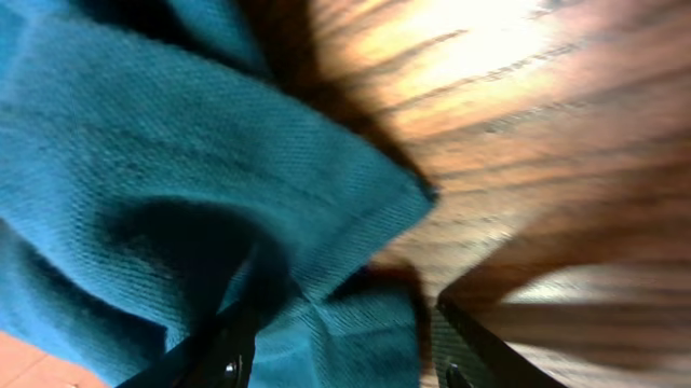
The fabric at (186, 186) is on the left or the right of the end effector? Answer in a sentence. Measured against the claw, the fabric at (186, 186) lies left.
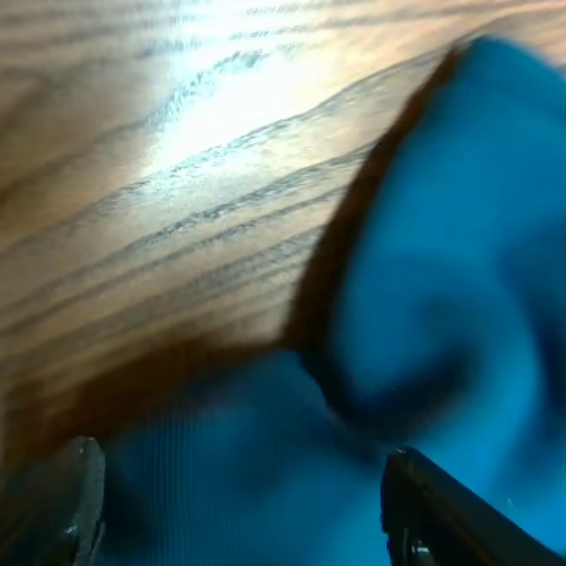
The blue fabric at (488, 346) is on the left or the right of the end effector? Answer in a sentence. Measured against the claw, the blue fabric at (488, 346) lies right.
